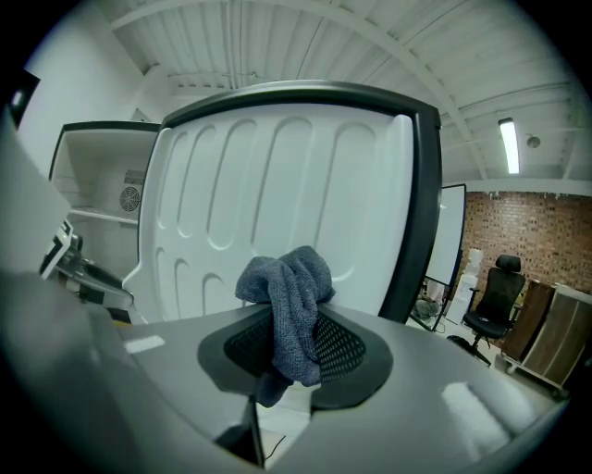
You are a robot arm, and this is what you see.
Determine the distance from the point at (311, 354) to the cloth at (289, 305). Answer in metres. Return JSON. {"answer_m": 0.042}
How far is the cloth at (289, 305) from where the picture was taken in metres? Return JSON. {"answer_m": 0.089}
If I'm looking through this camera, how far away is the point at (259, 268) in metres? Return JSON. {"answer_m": 0.098}
